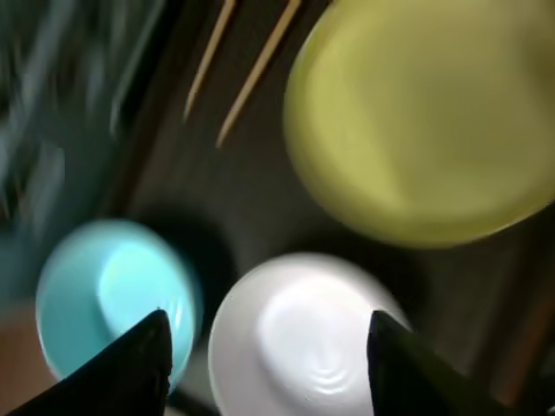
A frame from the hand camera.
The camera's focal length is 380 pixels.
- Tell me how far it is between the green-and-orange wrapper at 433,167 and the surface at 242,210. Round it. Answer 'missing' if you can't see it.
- missing
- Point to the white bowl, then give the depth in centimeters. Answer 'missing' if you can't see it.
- 303,335, 27 cm
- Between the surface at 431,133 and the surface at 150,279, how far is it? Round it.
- Approximately 23 cm.
